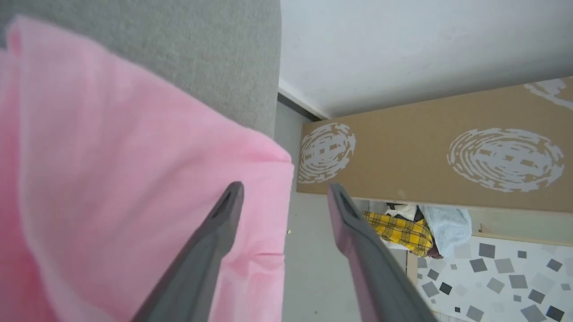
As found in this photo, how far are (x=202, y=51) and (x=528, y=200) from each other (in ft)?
2.055

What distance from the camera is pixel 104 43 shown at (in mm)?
124

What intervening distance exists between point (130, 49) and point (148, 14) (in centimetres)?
3.1

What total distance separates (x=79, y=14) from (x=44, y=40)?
1.06 inches

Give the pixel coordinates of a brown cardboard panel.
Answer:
[402, 157]

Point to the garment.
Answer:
(112, 157)

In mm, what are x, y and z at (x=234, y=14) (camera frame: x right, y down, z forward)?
(-49, -147, 220)

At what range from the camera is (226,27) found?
20.8cm

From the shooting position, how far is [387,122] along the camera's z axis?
2.021 feet

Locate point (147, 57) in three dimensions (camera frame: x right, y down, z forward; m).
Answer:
(-0.091, -0.069, 0.146)

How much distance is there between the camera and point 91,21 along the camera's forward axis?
11.9cm

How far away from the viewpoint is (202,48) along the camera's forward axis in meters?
0.183

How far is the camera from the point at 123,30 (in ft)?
0.435

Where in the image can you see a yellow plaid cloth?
(395, 230)

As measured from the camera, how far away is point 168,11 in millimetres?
158

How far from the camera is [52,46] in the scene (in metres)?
0.102
